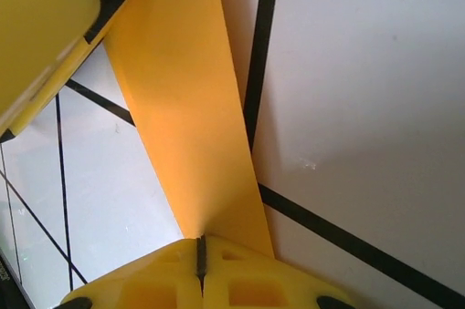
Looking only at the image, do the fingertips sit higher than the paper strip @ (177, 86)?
no
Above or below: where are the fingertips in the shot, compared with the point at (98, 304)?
above
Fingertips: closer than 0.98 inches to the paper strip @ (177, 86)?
no
